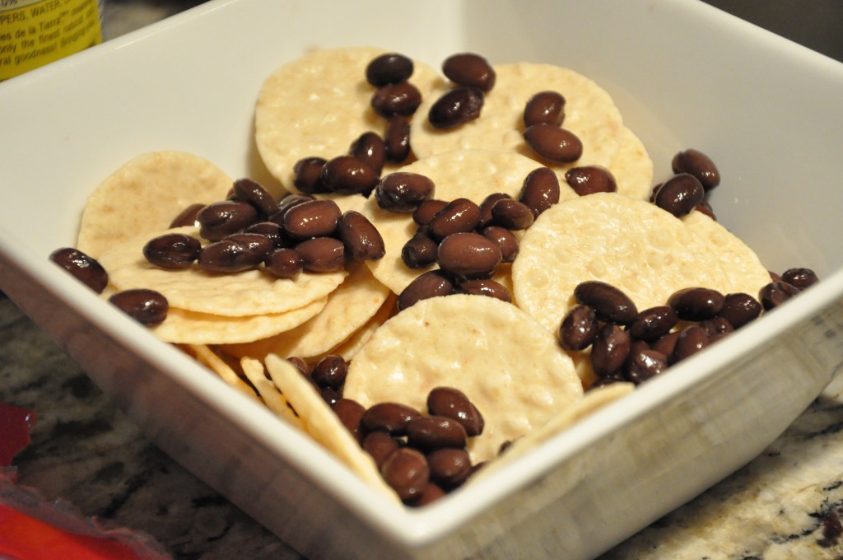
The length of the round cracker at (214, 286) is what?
46 mm.

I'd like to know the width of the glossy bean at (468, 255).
9 mm.

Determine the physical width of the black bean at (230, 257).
7 mm.

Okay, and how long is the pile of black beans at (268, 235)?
49 mm.

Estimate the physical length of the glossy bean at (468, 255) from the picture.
13 mm.

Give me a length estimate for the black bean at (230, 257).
14 mm.

